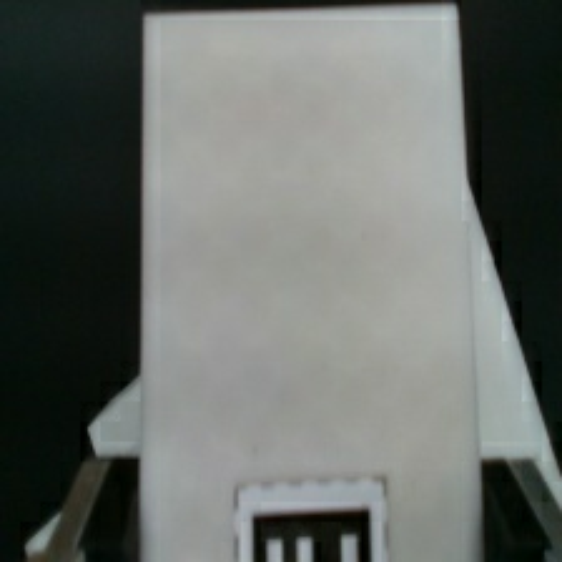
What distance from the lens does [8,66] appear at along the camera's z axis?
0.701 feet

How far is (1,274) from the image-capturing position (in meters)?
0.215

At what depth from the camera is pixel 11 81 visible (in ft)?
0.701
